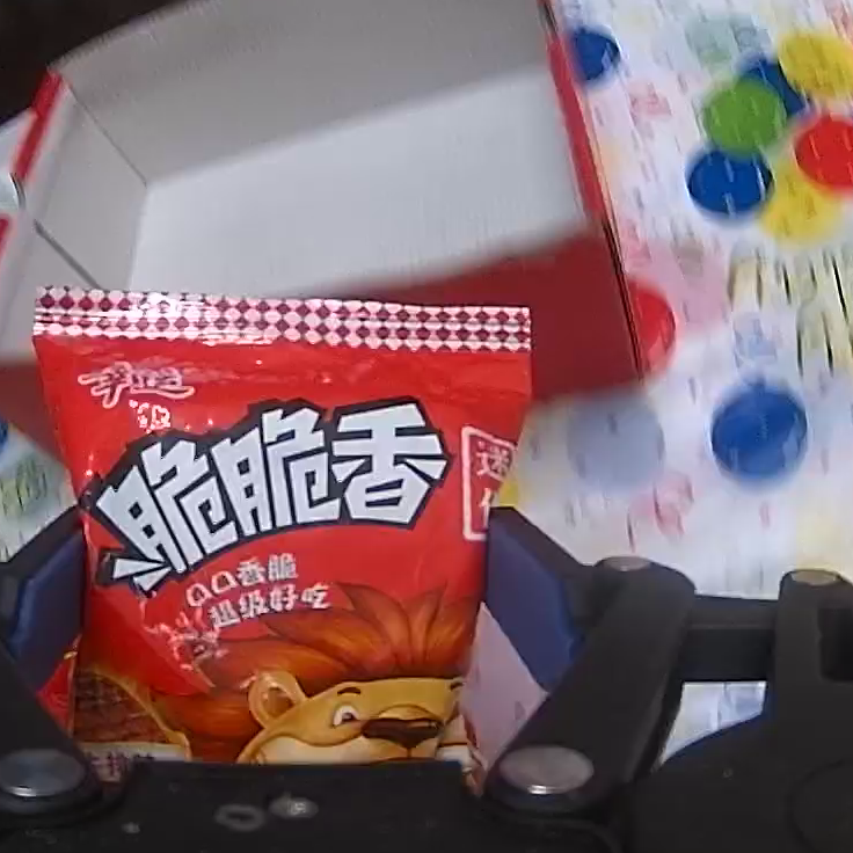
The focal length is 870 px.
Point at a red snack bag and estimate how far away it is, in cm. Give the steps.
Pixel: (285, 476)
Endpoints: (84, 530), (483, 547)
Size in pixels = sqrt((483 - 84)**2 + (547 - 530)**2) = 399 px
Physical size ~ 6.5 cm
Distance = focal length * physical size / size in pixels = 870 * 6.5 / 399 = 14.2 cm
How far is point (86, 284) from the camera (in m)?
0.462
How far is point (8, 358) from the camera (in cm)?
33.3
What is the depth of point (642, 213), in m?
0.367
